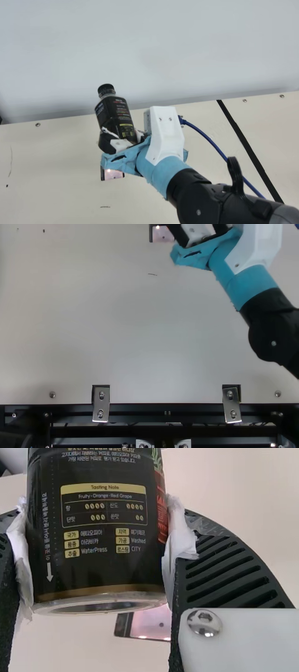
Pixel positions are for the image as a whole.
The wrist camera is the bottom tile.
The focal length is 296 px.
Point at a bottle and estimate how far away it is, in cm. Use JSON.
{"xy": [93, 473], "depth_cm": 9.9}
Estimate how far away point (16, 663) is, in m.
0.292
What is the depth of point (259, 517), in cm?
27.8
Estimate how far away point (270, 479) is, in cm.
29.6
